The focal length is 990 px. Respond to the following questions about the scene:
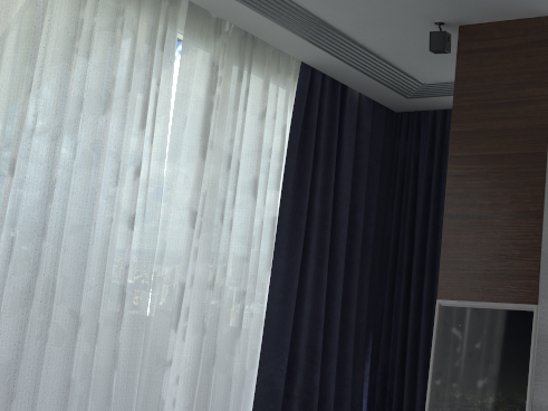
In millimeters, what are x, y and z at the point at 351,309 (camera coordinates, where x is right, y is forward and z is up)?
(479, 6095, -645)

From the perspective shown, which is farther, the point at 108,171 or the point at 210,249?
the point at 210,249

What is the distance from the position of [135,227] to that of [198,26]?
1097mm

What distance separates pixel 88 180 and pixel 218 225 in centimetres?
88

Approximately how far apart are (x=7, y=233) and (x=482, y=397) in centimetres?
214

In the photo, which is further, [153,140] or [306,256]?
[306,256]

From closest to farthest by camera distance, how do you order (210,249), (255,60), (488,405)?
1. (488,405)
2. (210,249)
3. (255,60)

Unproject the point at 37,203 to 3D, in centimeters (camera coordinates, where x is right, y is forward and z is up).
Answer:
(-98, 421, 1)

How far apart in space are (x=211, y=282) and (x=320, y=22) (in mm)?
1423

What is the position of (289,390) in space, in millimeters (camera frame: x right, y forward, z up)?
(92, 5644, -1051)

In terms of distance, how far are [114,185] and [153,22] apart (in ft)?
2.65

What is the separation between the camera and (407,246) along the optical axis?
6.29 metres

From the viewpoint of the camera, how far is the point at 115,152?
15.0 feet

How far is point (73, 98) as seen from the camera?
173 inches

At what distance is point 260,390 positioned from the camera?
5419 millimetres

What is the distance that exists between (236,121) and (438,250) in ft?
5.82

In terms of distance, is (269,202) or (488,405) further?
(269,202)

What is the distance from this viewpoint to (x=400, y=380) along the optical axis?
6.17 metres

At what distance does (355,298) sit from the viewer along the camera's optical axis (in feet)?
20.1

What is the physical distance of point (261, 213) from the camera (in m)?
5.44

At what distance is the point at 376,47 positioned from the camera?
5251 millimetres

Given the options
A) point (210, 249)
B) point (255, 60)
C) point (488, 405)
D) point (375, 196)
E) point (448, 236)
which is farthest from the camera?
point (375, 196)

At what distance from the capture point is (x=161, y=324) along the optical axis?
4.83 metres
